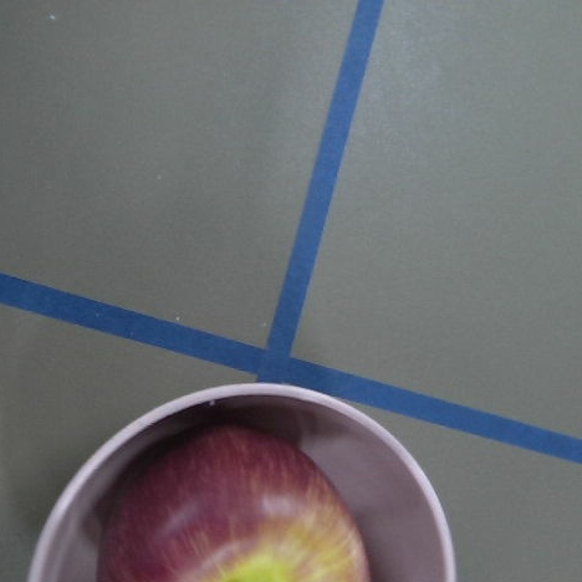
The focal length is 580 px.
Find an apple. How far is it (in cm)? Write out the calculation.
Pixel: (231, 515)
Endpoints: (113, 510), (347, 510)
Apparent size = 347 − 113 = 234 px
True size ≈ 6.9 cm
Depth = focal length × true size / apparent size = 580 × 6.9 / 234 = 17.1 cm
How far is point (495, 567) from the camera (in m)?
0.241
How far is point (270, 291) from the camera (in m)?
0.220
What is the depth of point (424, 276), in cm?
23.3
